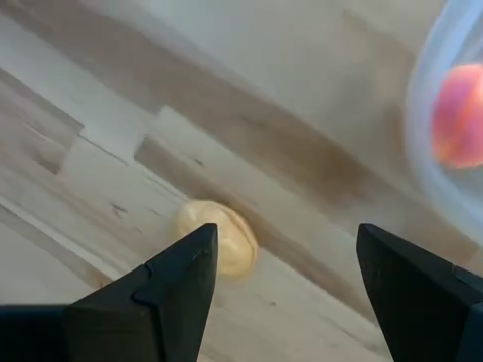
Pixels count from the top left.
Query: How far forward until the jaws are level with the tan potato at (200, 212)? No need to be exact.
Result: approximately 0.11 metres
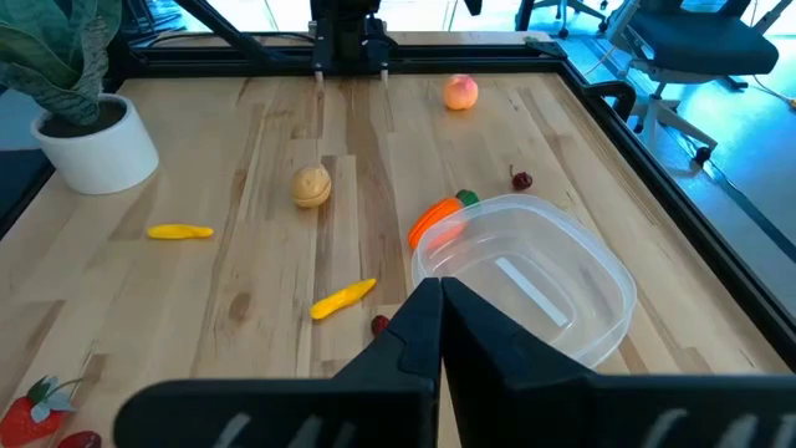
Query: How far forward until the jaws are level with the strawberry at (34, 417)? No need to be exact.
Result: approximately 0.11 metres
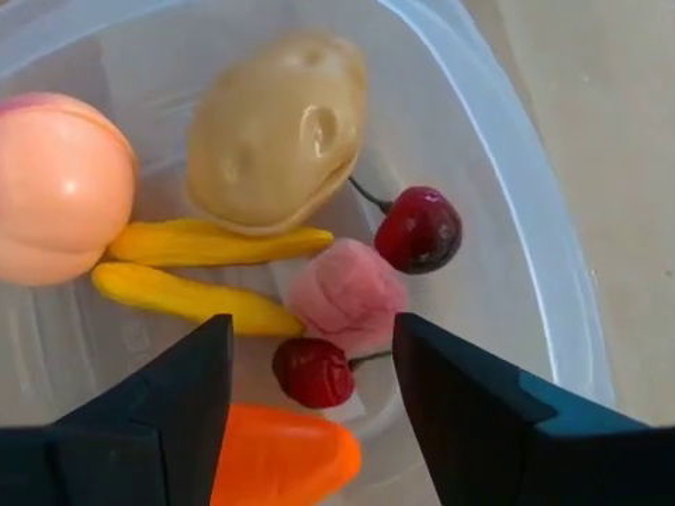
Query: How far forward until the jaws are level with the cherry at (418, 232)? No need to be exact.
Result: approximately 0.02 metres
